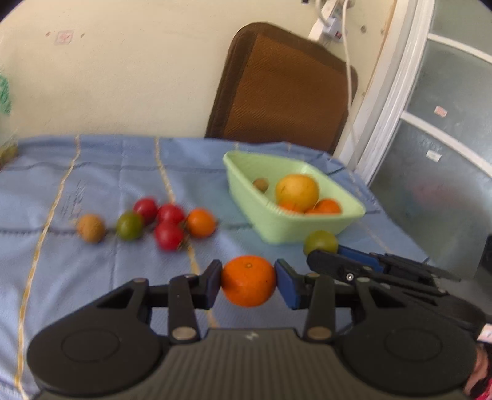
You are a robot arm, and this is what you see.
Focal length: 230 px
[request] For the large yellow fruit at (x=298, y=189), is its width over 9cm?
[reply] No
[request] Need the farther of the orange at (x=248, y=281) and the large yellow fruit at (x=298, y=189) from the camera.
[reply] The more distant is the large yellow fruit.
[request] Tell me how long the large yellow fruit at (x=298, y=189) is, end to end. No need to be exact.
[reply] About 6cm, I think.
